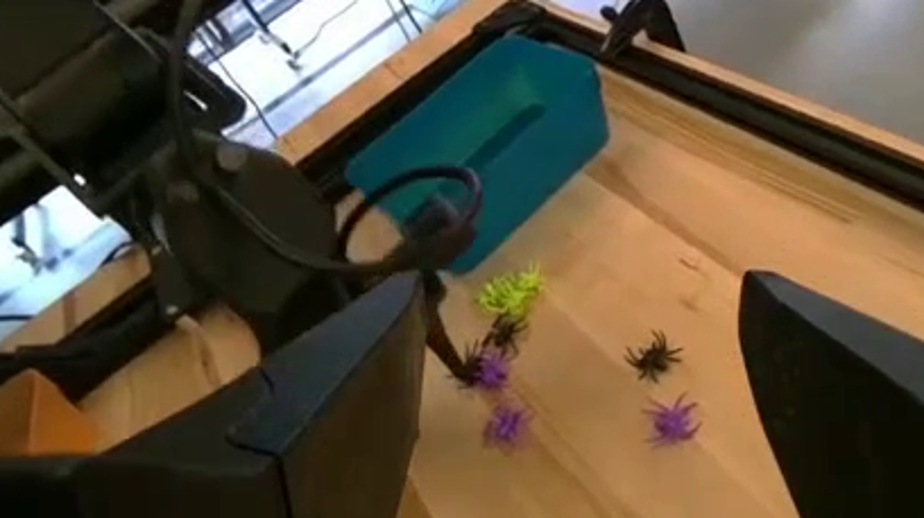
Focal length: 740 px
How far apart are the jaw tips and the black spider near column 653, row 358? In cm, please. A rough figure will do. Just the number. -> 33
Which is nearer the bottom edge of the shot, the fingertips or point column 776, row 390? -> Point column 776, row 390.
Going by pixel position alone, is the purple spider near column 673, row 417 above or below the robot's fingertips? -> Below.
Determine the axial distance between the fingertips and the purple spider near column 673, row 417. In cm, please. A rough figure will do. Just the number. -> 23
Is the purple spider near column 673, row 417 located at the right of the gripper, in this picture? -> Yes.
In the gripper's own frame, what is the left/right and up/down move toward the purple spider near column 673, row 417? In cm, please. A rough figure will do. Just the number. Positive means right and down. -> [7, 20]
